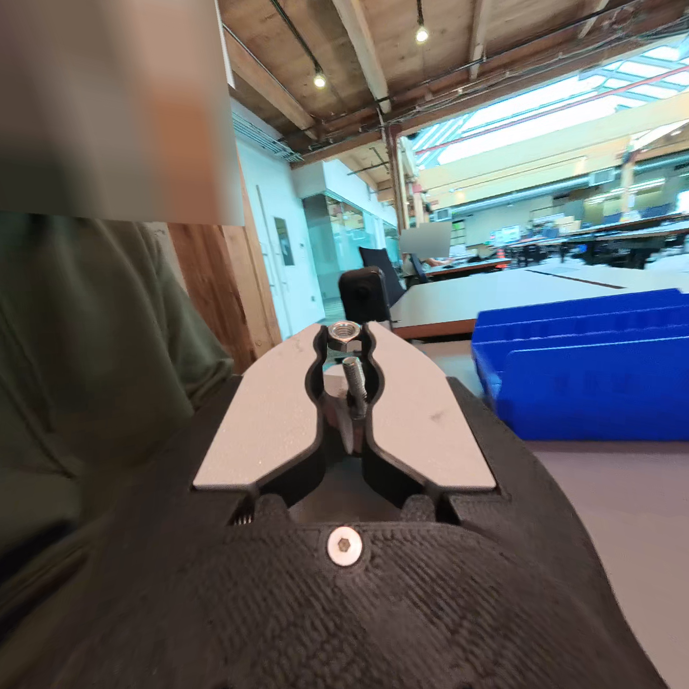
Question: am i right that the spot at pixel 650,137 is further from camera than the spot at pixel 333,13
Write 1 for yes and 0 for no.
Answer: 1

Question: Which is at less depth: the spot at pixel 249,335 or the spot at pixel 647,238?
Answer: The spot at pixel 249,335

Question: camera distance: the spot at pixel 600,517 less than the spot at pixel 359,382? Write 1 for yes and 0 for no.
Answer: 0

Question: Please tell me the depth of the spot at pixel 603,120 as seen from the camera. Give it in cm.
Answer: 493 centimetres

Question: What is the true 3D distance from the spot at pixel 249,335 to the spot at pixel 359,382 (cm)?
Answer: 72 centimetres

Question: Checking: how far is the spot at pixel 600,517 from the spot at pixel 333,13 (cm)?
Answer: 445 centimetres

